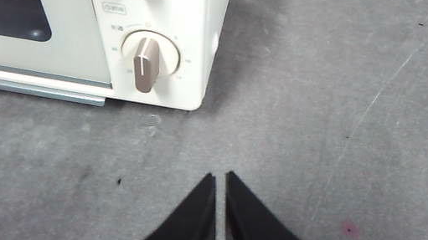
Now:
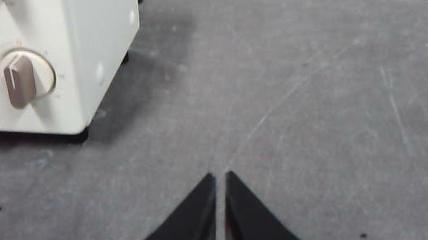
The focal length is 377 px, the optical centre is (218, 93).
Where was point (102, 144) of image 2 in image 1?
[208, 113]
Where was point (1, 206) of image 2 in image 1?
[120, 178]
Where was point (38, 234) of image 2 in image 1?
[160, 215]
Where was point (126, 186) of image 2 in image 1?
[238, 169]
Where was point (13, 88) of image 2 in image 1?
[141, 74]
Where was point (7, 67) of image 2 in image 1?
[138, 54]
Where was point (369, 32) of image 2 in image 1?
out of view
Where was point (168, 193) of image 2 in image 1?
[281, 182]
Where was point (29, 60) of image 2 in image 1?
[157, 44]
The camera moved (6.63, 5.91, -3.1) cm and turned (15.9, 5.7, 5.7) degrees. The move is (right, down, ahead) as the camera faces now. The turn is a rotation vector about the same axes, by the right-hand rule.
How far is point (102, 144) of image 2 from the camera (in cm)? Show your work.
Same point in image 1: (208, 113)
Lens distortion: small
Corrected for the turn = (208, 113) rotated by (-15.9, -5.7, -5.7) degrees = (176, 226)
Parallax in y = 226 - 144 = 82 px
Pixels from centre = 226 - 93 = 133 px
Depth = (focal length × move down - pixels from centre × move ahead) / parallax = (377 × 5.91 - 133 × (-3.1)) / 82 = (2228.07 - (-412.3)) / 82 = 2640.37 / 82 = 32.2 cm
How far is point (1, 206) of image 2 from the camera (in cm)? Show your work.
Same point in image 1: (120, 178)
Lens distortion: small
Corrected for the turn = (120, 178) rotated by (-15.9, -5.7, -5.7) degrees = (80, 317)
Parallax in y = 317 - 206 = 111 px
Pixels from centre = 317 - 93 = 224 px
Depth = (focal length × move down - pixels from centre × move ahead) / parallax = (377 × 5.91 - 224 × (-3.1)) / 111 = (2228.07 - (-694.4)) / 111 = 2922.47 / 111 = 26.3 cm
